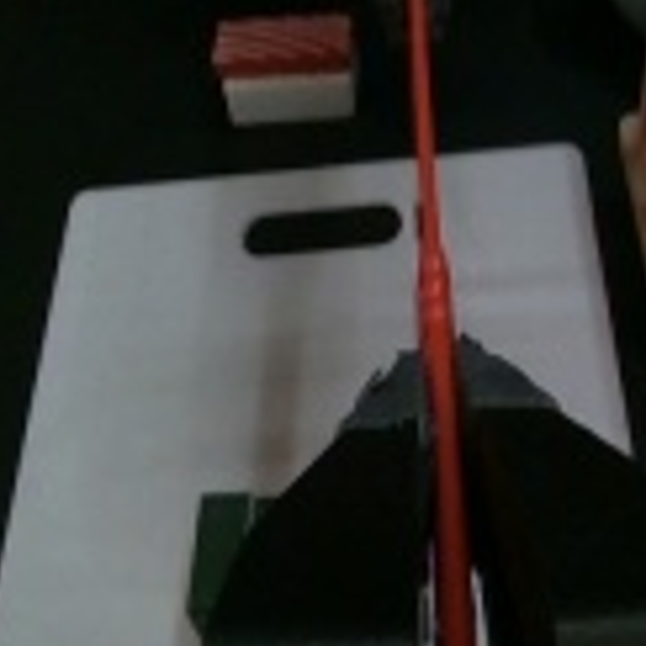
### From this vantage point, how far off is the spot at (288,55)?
0.448 meters

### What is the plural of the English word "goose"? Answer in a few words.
The plural is "geese".

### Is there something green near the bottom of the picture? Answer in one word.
Yes

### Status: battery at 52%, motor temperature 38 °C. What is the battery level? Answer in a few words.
52%

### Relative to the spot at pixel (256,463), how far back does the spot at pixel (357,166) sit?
0.075 meters

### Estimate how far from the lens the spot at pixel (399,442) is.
0.103 meters

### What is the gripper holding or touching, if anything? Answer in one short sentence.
The gripper seems to be holding a long, thin red-orange object.

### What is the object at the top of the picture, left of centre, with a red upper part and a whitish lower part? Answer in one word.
Block

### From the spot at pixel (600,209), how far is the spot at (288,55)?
0.176 meters

